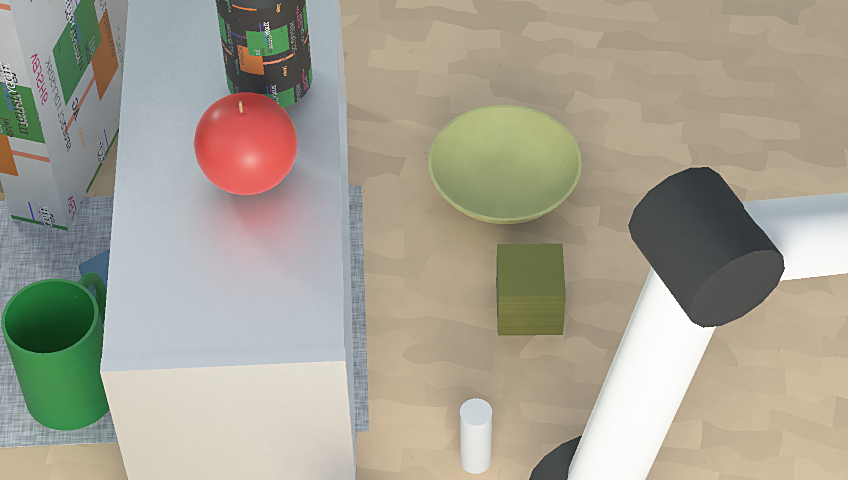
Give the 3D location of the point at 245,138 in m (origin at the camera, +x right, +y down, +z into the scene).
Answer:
(-0.135, -0.077, 1.431)

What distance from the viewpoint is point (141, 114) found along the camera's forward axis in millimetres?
1540

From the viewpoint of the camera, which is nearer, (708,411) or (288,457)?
(288,457)

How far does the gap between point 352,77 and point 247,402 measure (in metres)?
0.53

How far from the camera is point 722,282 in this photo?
3.954 feet

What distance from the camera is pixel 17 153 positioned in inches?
65.97

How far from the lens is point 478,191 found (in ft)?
5.80

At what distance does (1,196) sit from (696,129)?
1.17 meters

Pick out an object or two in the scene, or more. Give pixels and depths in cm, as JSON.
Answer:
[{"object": "block", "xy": [530, 289], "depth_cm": 162.7}, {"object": "cylinder", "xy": [475, 435], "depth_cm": 153.4}]

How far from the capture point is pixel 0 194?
8.595ft

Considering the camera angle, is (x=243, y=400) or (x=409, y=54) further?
(x=409, y=54)

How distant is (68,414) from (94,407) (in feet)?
0.07

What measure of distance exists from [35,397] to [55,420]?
0.03 meters

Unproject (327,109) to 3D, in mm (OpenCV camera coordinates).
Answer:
(-79, -106, 1541)

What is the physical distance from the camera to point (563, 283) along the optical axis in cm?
163.1

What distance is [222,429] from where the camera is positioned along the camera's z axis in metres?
1.45

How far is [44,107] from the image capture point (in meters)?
1.63
